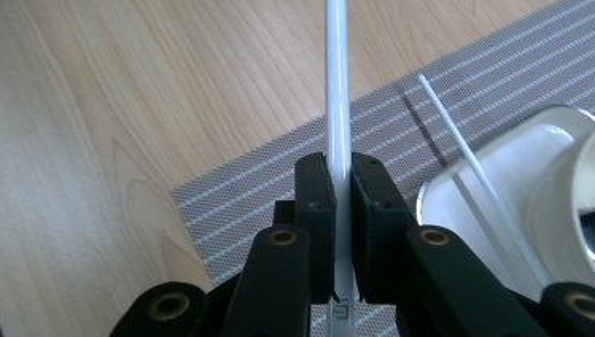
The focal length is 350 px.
Camera distance of the chopstick at (336,91), in mm? A rough figure will do. Answer: 101 mm
Please give distance of the chopstick at (336,91) from the tray at (525,162). (in mm) A rough figure will do. Answer: 199 mm
How far off is the tray at (525,162) from whoever took this picture, in mm? A rough figure will do. Answer: 234 mm
What's the camera depth reading for the spot at pixel (42,172), in mm? A rough figure will do. Answer: 225 mm
Estimate the distance from the camera to the spot at pixel (53,264). (in mm) A rough figure will do. Answer: 212 mm
What's the depth to the spot at pixel (121,167), in mm? A rough figure will do. Answer: 227 mm
How far is the spot at pixel (21,127) from me, looking through this camera, in mm? A rough figure will do. Answer: 231 mm
